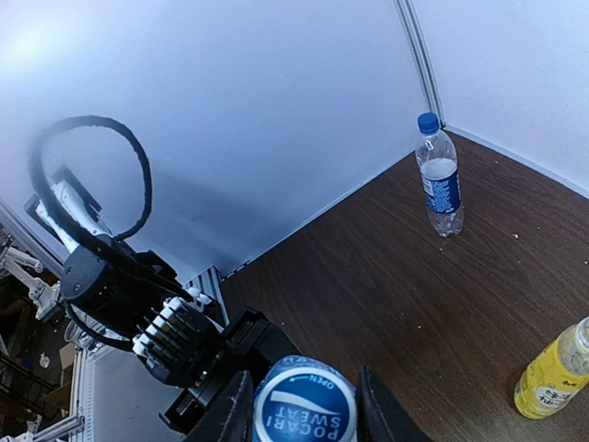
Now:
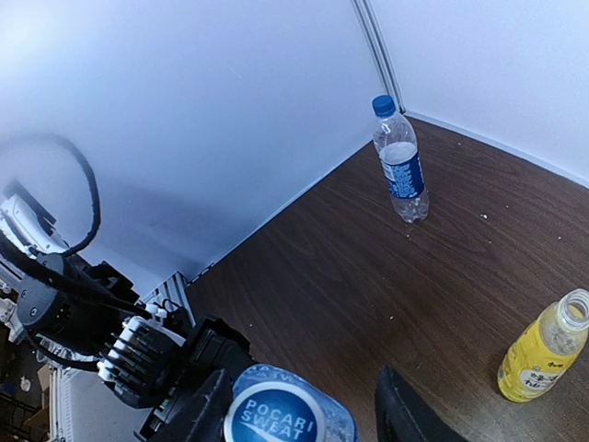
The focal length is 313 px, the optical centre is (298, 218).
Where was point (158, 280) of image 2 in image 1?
[193, 273]
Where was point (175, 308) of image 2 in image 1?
[209, 300]
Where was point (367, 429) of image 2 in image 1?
hidden
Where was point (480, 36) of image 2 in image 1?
[523, 58]
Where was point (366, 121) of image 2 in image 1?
[405, 129]
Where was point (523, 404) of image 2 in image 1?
[536, 421]
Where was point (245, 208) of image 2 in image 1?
[284, 210]
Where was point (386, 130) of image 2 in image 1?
[429, 146]
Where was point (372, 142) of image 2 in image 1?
[413, 154]
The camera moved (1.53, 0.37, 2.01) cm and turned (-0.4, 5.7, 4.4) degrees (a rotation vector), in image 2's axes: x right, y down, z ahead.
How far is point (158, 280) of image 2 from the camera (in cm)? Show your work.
Same point in image 1: (193, 273)
Lens distortion: too large to triangulate
Depth by eye: about 68.9 cm
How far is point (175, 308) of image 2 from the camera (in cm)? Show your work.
Same point in image 1: (209, 300)
Lens distortion: too large to triangulate
Depth by eye: about 63.2 cm
